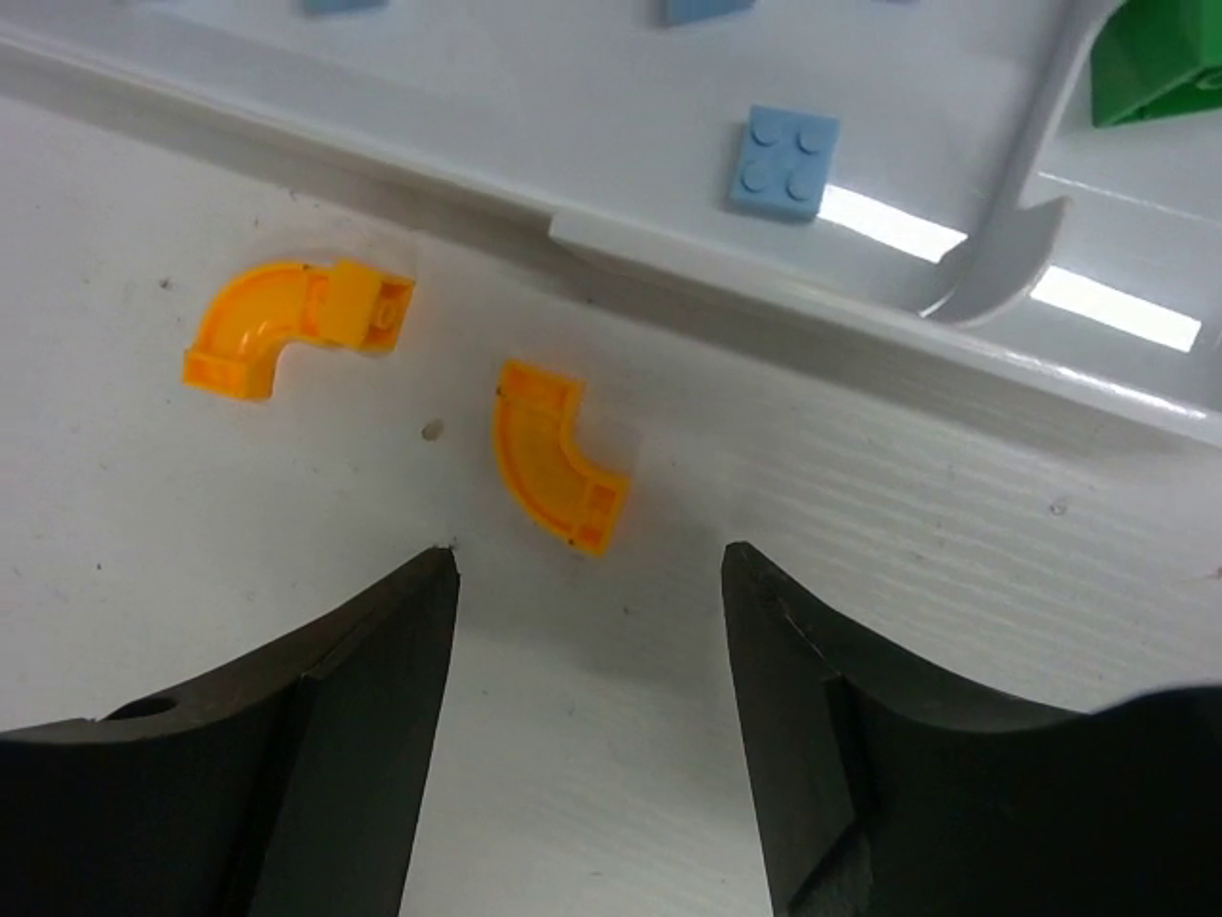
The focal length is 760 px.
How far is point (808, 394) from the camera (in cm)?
15.2
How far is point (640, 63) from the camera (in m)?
0.142
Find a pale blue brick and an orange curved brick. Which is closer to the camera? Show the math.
Pale blue brick: pixel (783, 157), depth ≈ 13.2 cm
Orange curved brick: pixel (554, 459), depth ≈ 15.7 cm
Comparison: 13.2 < 15.7
Closer to the camera: pale blue brick
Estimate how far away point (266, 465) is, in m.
0.173
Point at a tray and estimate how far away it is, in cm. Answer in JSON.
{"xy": [573, 106], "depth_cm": 14.5}
